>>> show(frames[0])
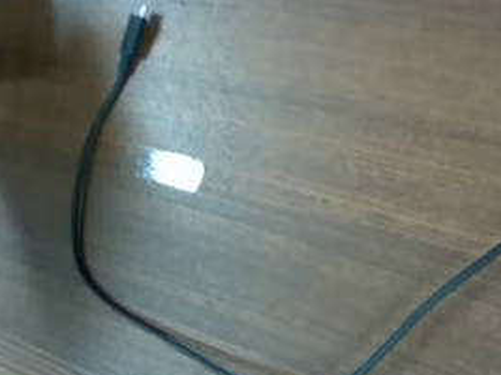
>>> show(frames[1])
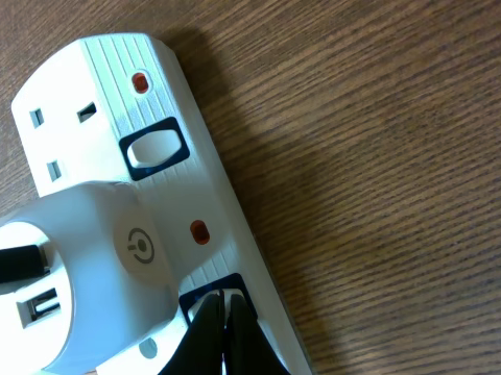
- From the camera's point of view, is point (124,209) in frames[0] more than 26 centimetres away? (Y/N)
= Y
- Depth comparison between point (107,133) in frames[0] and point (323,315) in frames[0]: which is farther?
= point (107,133) in frames[0]
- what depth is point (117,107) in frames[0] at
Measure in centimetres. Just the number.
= 37
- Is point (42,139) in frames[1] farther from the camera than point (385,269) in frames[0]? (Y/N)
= N
